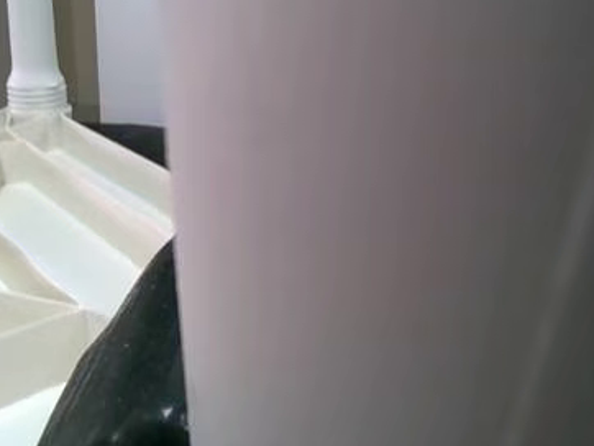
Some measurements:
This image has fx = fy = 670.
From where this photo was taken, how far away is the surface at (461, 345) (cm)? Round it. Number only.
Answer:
6
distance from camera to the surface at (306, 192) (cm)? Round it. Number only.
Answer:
6
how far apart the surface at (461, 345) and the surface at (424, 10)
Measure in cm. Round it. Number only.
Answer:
3
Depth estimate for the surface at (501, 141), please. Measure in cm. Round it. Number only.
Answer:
5
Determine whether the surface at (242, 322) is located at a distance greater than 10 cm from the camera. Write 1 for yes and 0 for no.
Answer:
0
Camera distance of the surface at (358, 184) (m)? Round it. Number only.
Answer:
0.06
